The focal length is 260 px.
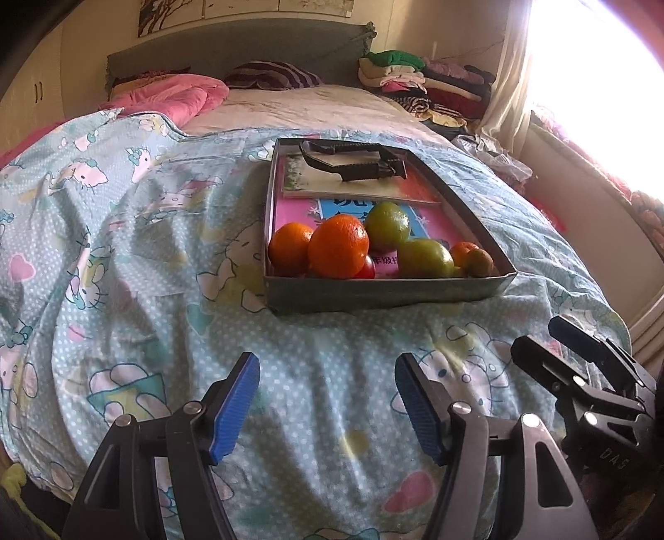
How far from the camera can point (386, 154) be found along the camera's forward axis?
0.33m

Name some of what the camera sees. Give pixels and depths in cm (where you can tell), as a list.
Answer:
- striped pillow [272,75]: 105.7 cm
- shallow grey tray [390,291]: 17.9 cm
- pink duvet [166,100]
- brown kiwi [478,263]: 19.5 cm

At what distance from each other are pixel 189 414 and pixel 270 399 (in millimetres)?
73

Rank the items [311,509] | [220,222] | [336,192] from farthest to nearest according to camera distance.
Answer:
[336,192] > [220,222] > [311,509]

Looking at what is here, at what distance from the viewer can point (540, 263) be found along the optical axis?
0.911 feet

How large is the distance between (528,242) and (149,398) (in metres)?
0.47

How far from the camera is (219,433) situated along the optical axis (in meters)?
0.07

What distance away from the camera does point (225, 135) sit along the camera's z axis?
1.401 feet

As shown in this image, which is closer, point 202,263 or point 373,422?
point 373,422

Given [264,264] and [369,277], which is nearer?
[264,264]

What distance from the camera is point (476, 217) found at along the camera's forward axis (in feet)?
0.83

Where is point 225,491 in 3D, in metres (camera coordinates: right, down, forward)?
(-0.060, 0.116, 0.104)

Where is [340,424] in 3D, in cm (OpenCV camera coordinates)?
(0.7, 8.1, 14.0)

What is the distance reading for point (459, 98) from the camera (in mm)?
1222

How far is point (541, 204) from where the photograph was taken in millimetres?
1124

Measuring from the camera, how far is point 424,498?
117mm

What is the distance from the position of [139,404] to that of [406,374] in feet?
0.55

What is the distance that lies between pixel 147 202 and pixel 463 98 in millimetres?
1947
